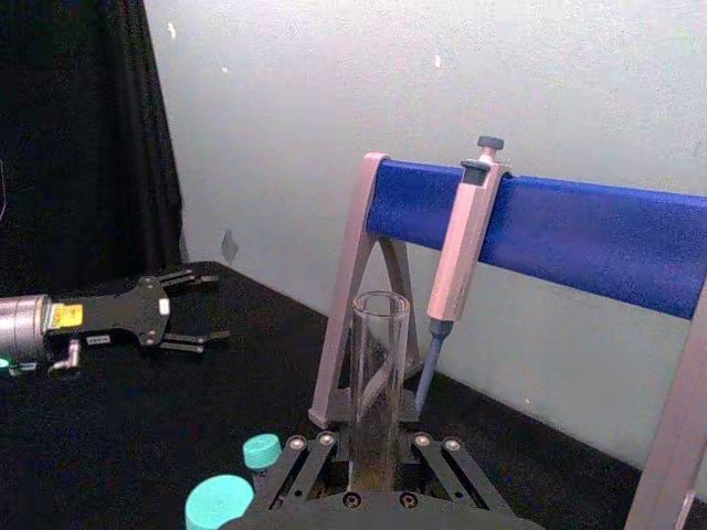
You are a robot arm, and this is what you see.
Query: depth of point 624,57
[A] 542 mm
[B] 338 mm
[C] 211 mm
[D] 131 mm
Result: [B]
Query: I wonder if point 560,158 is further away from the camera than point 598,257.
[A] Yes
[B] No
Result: [A]
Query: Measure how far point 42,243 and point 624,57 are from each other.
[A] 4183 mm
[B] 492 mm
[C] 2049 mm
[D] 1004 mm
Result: [D]
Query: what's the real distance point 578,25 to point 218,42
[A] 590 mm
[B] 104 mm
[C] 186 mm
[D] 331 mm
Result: [A]
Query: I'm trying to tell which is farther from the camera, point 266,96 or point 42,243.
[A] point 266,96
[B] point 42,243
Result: [B]
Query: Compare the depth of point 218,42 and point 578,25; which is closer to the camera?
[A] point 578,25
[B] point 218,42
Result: [A]
